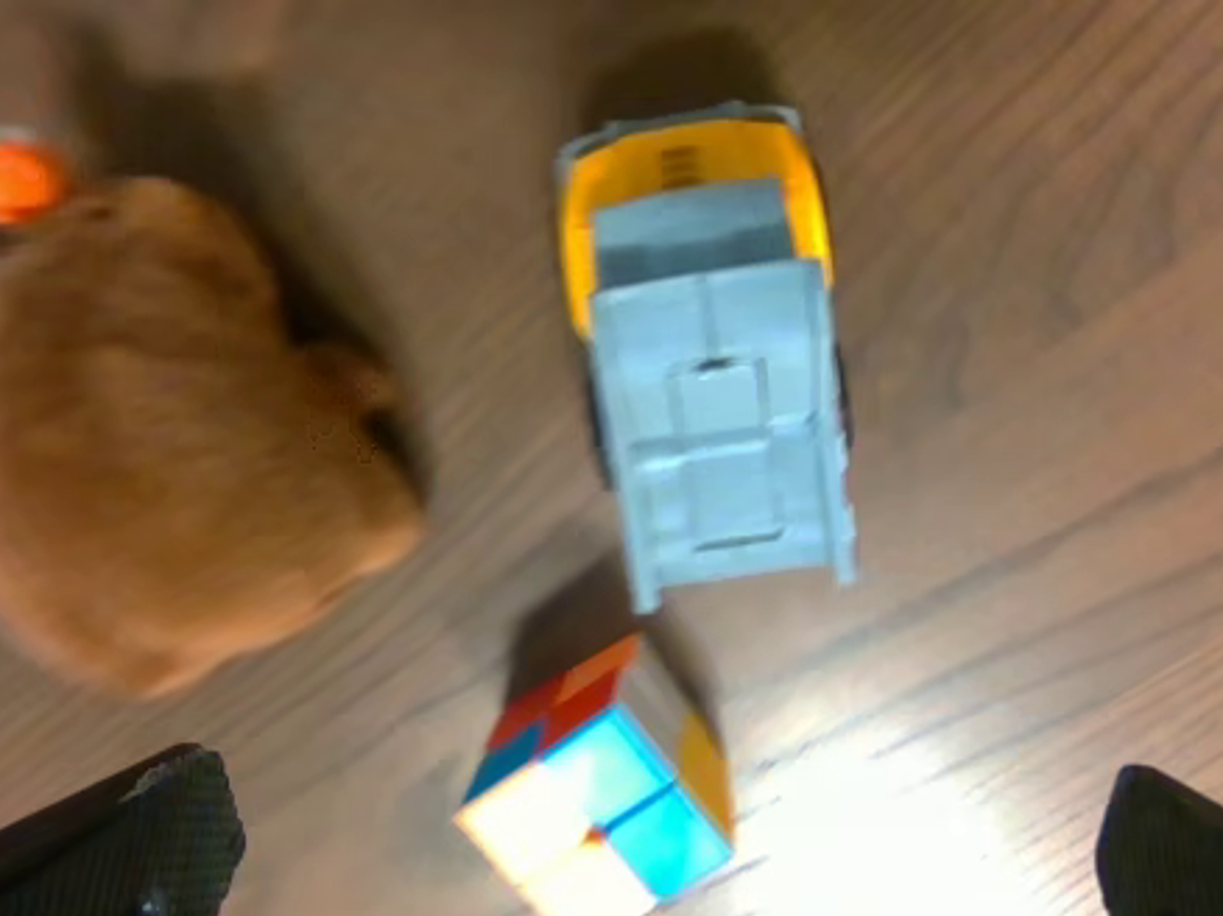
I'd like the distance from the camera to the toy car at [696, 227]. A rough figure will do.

17 cm

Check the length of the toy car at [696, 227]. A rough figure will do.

10 cm

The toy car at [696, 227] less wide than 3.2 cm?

no

